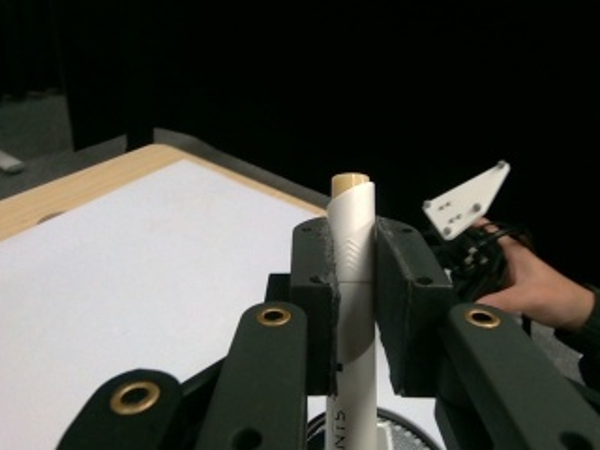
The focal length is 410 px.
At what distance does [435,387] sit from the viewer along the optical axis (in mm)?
77

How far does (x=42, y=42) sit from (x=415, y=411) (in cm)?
267.3

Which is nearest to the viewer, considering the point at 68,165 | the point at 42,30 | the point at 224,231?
the point at 224,231

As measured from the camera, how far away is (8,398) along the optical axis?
28.9cm

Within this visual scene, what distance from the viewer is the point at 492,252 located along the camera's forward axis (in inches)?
13.86

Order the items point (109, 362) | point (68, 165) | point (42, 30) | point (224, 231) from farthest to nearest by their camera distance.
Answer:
1. point (42, 30)
2. point (68, 165)
3. point (224, 231)
4. point (109, 362)

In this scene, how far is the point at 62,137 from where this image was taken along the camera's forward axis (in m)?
1.950

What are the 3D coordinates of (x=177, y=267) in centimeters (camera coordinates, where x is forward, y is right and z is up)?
(42.5, -12.6, -4.3)

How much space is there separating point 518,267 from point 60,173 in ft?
5.898

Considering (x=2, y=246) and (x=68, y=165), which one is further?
(x=68, y=165)

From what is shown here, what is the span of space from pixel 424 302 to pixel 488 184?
315 millimetres

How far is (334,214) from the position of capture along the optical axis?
0.099m

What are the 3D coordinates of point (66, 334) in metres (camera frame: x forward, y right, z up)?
(0.338, -0.190, -0.089)

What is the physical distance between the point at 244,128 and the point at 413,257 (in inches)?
41.37

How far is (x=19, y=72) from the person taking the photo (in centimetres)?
221.2

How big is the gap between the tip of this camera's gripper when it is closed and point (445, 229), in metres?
0.260

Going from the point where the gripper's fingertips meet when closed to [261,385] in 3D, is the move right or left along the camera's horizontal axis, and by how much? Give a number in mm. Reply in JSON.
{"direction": "left", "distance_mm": 20}

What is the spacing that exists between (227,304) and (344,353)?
312mm

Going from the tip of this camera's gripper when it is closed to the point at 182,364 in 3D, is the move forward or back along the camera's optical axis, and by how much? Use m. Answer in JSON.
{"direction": "forward", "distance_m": 0.220}

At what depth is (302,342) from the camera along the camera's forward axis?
6.4cm

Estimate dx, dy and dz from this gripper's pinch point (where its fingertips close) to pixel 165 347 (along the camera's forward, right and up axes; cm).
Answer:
(23.0, -12.6, -9.5)

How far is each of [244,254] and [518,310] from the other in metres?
0.281

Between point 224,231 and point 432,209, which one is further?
point 224,231

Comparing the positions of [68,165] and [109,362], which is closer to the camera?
[109,362]

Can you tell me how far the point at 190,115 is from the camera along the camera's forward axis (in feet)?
3.961

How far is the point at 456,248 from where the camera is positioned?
1.199 ft

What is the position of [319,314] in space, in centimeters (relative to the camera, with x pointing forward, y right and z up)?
(7.7, 0.4, -1.7)
